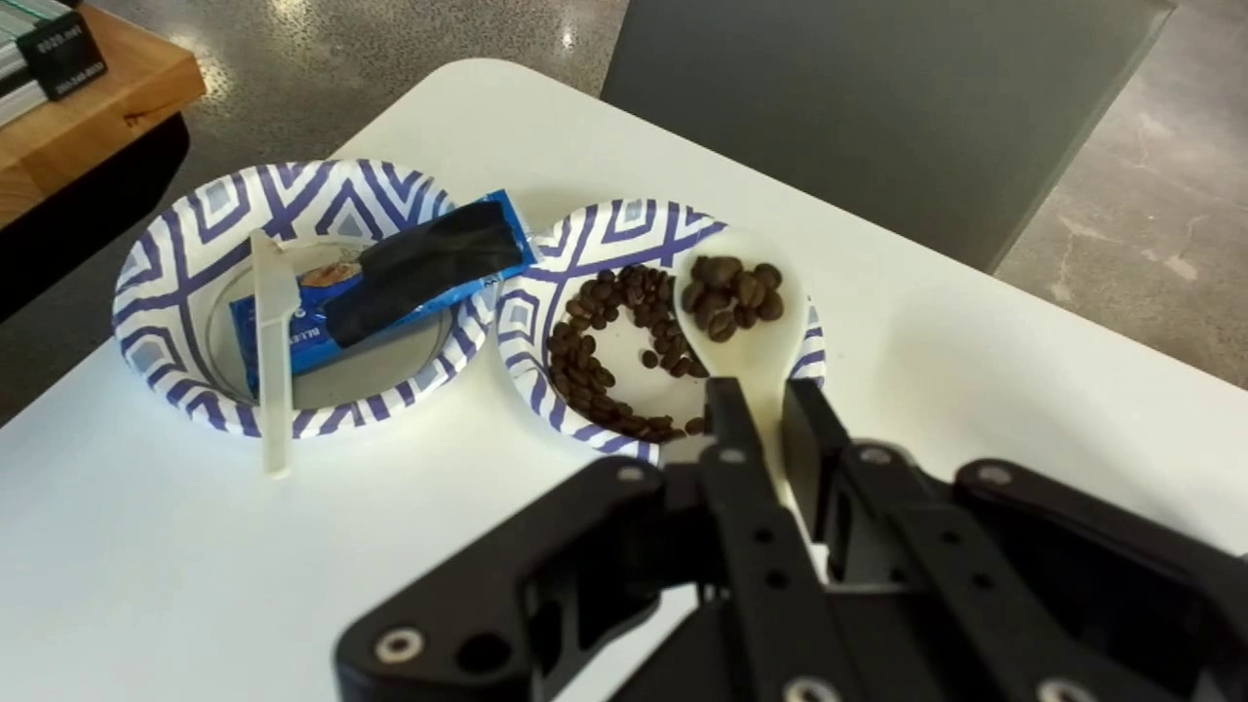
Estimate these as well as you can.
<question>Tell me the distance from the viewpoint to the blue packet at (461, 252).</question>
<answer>Approximately 305mm.</answer>
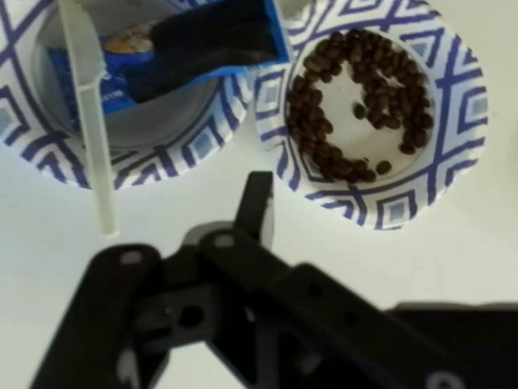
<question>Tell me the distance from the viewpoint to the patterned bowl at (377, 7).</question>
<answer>Approximately 323mm.</answer>
